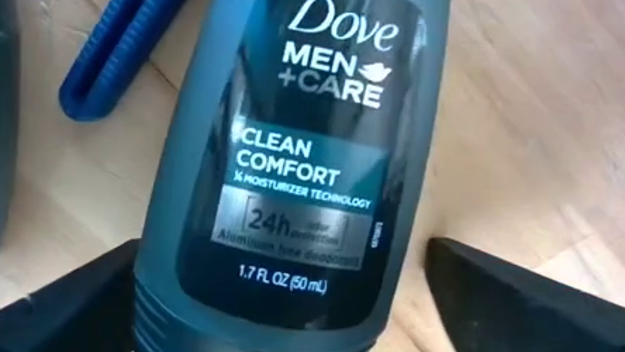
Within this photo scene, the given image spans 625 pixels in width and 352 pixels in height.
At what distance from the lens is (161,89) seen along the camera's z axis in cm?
9.2

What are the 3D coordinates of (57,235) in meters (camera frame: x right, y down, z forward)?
(-0.063, 0.015, 0.106)

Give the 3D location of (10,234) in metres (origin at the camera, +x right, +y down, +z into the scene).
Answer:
(-0.076, 0.015, 0.106)

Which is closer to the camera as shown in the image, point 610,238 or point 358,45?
point 358,45

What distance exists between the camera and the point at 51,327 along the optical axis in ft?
0.197

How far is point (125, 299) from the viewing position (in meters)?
0.085

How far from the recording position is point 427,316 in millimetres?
115

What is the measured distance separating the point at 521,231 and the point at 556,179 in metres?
0.013

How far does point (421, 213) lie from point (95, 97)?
2.91 inches

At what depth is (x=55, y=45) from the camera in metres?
0.088

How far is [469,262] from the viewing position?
0.309 feet

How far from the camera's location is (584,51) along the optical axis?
0.300 feet

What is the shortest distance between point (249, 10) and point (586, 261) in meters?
0.091

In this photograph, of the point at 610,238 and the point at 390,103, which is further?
the point at 610,238

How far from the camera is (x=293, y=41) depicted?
72 mm

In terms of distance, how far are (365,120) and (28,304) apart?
6.1 centimetres
